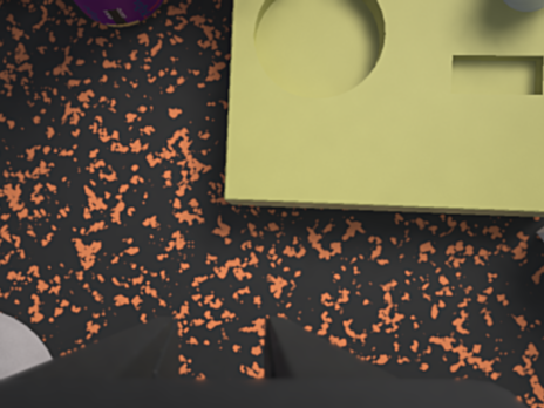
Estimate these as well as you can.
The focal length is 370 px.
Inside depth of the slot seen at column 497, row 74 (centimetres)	0.5 cm
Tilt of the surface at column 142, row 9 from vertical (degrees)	0 deg
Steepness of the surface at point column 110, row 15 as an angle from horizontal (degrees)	90 deg
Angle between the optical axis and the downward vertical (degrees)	4 deg
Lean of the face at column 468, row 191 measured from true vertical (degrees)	90 deg
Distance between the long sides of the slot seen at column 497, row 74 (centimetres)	1.6 cm
